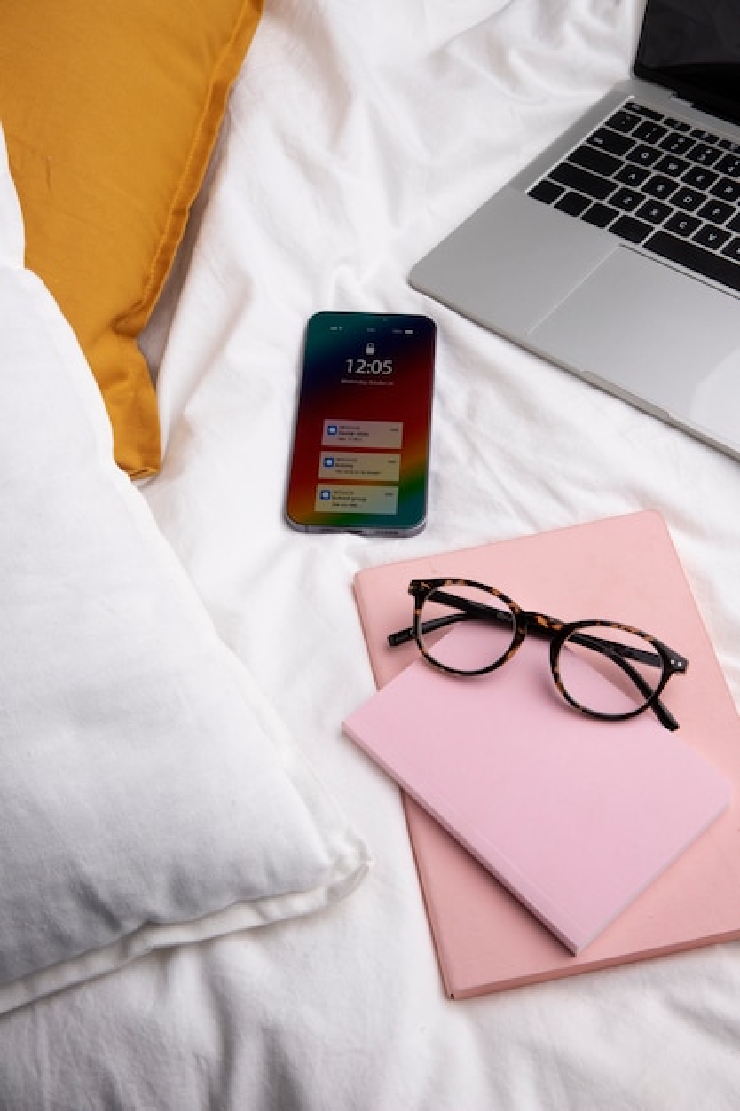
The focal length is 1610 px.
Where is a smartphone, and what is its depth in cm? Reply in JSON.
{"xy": [362, 425], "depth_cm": 93.4}
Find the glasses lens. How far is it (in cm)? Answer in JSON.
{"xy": [609, 669], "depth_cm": 83.2}
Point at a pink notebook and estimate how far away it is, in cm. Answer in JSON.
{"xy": [543, 787], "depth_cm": 78.6}
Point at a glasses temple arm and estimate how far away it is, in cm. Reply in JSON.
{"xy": [451, 618], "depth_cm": 85.0}
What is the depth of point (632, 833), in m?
0.769
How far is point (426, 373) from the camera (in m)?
0.954
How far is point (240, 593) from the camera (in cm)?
87.2
